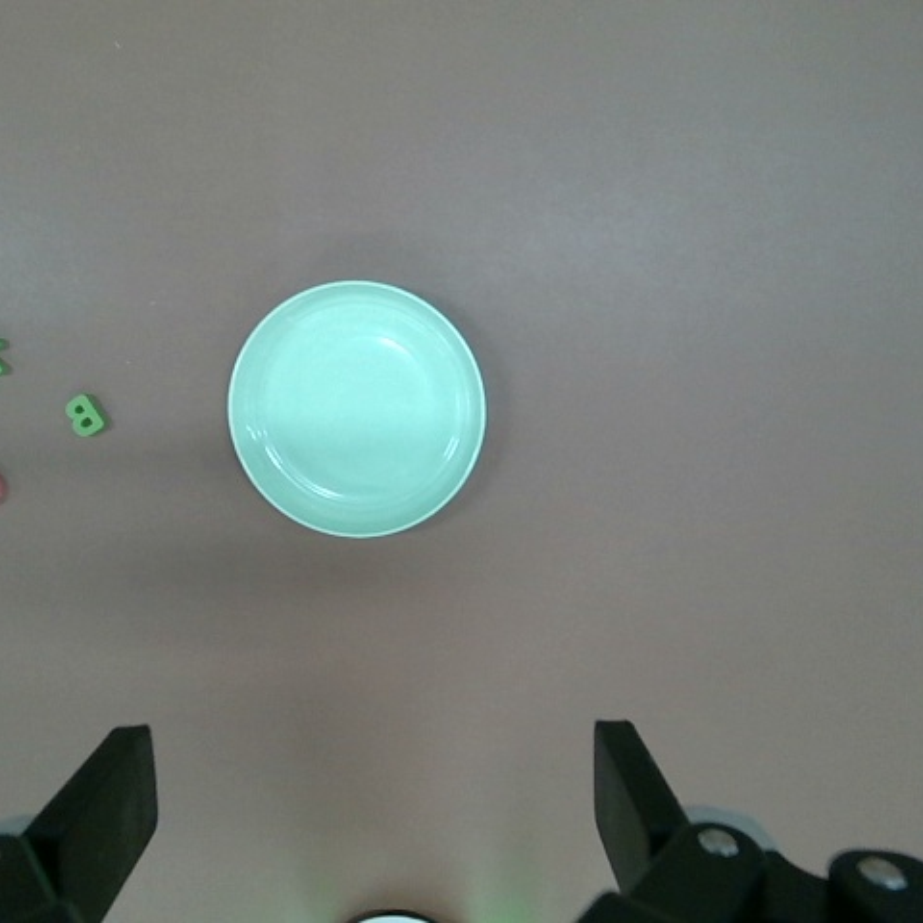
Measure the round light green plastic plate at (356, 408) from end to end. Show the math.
Actual size ≈ 19.6 cm
Edges: (266, 318), (447, 499)
Size in pixels = √((447 − 266)² + (499 − 318)²) = 256 px
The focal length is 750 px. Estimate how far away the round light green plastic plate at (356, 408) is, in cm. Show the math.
Distance = focal length × actual size / size in pixels = 750 × 19.6 / 256 = 57.4 cm
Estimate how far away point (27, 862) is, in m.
0.103
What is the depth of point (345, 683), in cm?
64.1
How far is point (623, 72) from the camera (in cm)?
54.3
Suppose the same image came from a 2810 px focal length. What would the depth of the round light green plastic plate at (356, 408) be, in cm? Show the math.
Distance = focal length × actual size / size in pixels = 2810 × 19.6 / 256 = 215.1 cm
